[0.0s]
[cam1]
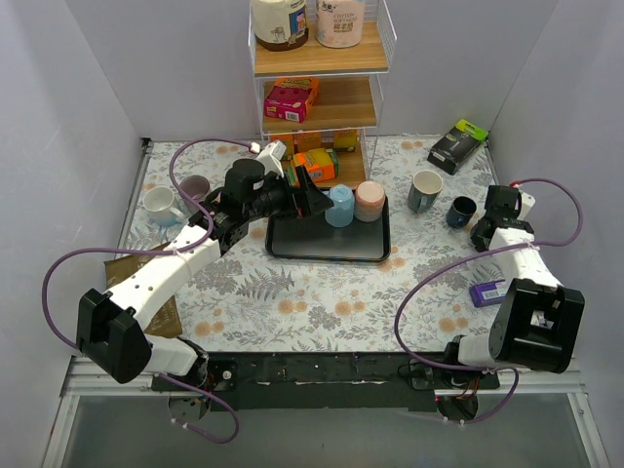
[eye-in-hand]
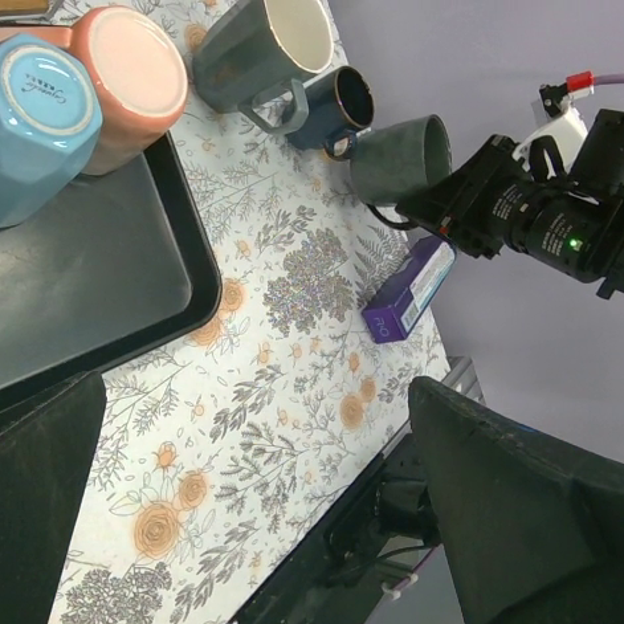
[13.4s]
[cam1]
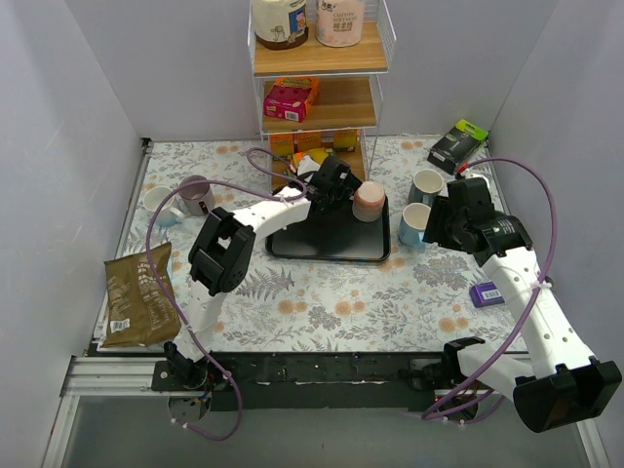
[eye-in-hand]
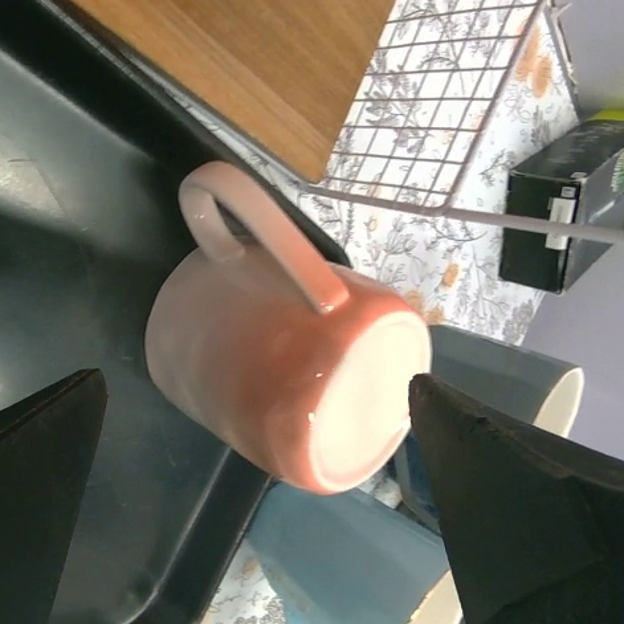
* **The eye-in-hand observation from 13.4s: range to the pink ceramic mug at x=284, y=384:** 6.5 in
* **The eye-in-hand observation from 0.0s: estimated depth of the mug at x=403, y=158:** 20.6 in
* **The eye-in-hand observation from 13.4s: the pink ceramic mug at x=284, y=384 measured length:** 4.6 in
